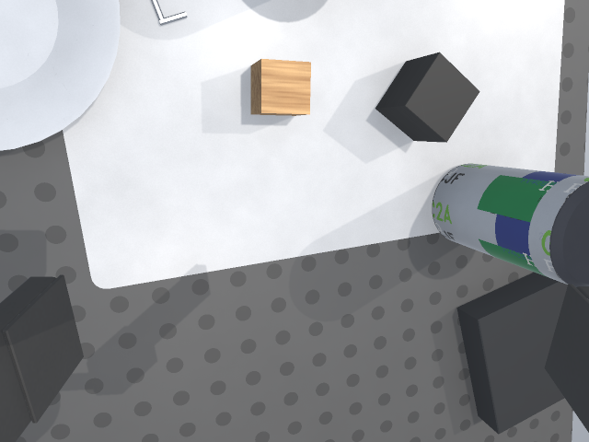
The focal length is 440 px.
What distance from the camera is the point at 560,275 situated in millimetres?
254

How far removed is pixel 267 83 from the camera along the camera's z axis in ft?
0.88

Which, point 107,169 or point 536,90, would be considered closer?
point 107,169

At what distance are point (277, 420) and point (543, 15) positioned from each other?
1.286 ft

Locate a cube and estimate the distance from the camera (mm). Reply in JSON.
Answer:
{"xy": [280, 87], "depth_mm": 271}

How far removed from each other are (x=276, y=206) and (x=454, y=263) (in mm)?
168

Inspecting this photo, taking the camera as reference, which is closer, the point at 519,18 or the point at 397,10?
the point at 397,10

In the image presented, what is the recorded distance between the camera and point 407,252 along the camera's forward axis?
0.36m

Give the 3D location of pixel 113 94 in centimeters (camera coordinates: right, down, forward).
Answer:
(-11.3, -7.9, 27.2)

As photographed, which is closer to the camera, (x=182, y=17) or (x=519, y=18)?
(x=182, y=17)

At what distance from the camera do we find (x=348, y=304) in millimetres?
353

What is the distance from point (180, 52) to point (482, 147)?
0.810 ft

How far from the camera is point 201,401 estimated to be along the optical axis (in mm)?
331

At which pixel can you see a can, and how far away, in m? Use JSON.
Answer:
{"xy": [518, 217], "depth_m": 0.269}

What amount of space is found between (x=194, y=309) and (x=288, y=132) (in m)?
0.14

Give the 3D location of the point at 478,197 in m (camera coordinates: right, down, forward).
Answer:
(0.128, -0.016, 0.306)

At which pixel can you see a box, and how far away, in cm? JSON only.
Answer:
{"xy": [512, 349], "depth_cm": 37.8}

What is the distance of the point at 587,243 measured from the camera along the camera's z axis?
0.821 ft

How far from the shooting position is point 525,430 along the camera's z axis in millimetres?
445

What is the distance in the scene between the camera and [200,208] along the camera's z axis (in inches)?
11.90
